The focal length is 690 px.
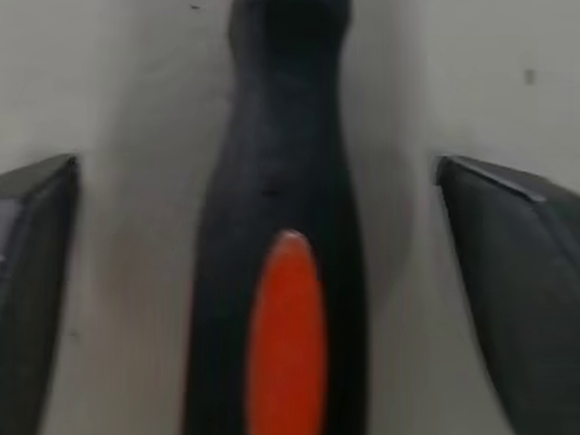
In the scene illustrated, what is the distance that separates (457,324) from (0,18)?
0.266 feet

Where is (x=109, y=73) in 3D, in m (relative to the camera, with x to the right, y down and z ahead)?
(-0.027, -0.022, 0.100)

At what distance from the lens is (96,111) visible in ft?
0.325

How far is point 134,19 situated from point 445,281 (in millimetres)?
60

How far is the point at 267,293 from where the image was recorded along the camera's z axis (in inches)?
3.21

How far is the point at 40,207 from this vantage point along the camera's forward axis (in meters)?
0.082

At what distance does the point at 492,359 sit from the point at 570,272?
2.7 cm

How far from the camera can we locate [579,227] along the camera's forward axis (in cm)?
8.1

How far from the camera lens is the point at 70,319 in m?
0.095

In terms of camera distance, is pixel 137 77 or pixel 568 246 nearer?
pixel 568 246

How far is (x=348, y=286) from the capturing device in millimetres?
85

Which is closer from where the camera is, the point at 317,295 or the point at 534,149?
the point at 317,295

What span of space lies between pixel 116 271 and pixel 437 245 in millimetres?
47

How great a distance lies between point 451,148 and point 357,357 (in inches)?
1.50

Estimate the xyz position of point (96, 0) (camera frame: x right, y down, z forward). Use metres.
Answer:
(-0.029, -0.033, 0.099)

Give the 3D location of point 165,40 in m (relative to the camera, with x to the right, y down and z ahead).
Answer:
(-0.019, -0.027, 0.101)

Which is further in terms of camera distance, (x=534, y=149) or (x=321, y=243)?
(x=534, y=149)

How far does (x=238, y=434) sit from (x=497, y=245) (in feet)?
0.131

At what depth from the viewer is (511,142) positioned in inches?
4.24

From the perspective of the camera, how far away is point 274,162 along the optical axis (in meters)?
0.087

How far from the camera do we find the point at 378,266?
0.340 ft
